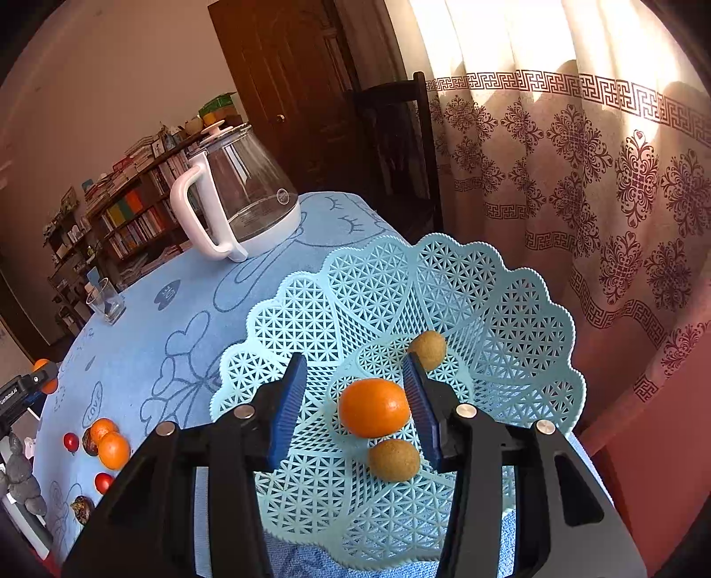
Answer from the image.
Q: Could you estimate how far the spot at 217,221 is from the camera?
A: ~0.330 m
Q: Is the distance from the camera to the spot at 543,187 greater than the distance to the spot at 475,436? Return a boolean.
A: true
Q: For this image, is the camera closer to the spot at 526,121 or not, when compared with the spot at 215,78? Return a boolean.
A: true
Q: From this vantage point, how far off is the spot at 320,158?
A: ~1.777 m
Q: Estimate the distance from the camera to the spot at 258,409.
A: ~0.080 m
